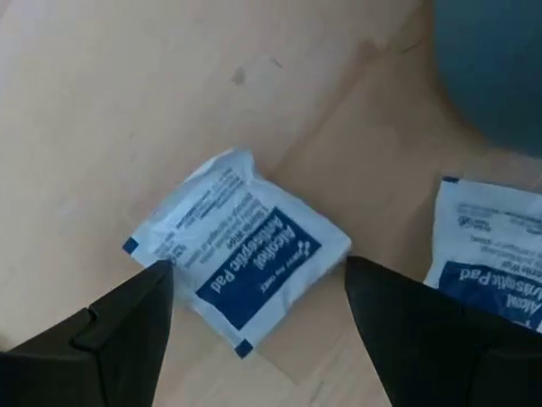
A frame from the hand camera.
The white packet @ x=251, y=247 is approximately 5 cm in width.
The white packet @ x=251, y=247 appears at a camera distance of 11 cm.
